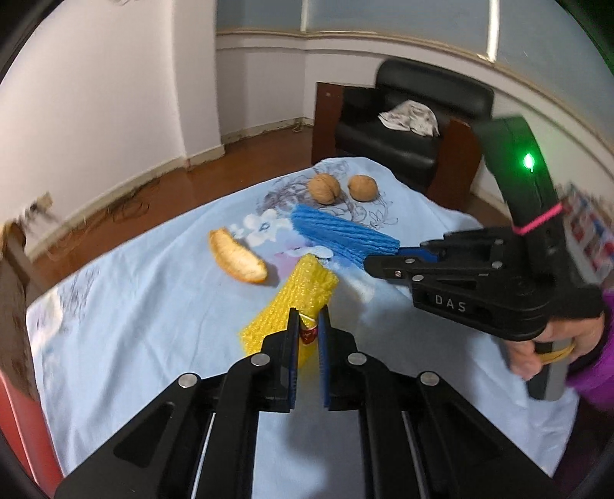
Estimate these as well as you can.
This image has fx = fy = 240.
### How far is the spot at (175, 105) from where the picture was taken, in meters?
1.088 m.

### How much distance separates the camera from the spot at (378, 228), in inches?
9.8 in.

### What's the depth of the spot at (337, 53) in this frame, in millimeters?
1472 mm.

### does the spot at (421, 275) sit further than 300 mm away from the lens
No.

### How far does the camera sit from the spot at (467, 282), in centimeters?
10.5 cm.

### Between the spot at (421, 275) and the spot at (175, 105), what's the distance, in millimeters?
1604 mm.

